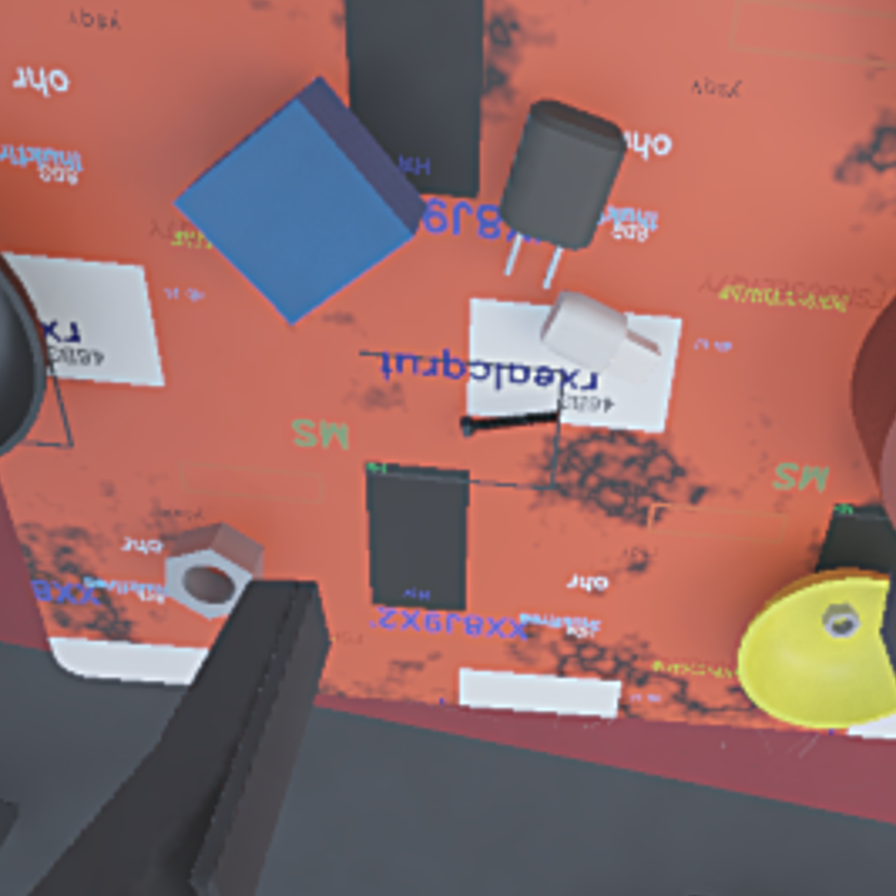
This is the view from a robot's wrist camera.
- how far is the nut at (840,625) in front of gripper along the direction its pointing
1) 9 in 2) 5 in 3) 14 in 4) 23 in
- 1
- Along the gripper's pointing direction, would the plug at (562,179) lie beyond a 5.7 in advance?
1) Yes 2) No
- 1
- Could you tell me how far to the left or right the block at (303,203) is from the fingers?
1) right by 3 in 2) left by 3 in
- 2
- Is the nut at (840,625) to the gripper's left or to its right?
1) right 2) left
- 1
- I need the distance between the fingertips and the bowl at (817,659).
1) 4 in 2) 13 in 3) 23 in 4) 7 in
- 2
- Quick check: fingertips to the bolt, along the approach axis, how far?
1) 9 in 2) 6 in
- 1
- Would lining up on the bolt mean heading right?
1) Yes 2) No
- 2
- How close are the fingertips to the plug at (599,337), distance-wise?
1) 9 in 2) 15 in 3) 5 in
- 1
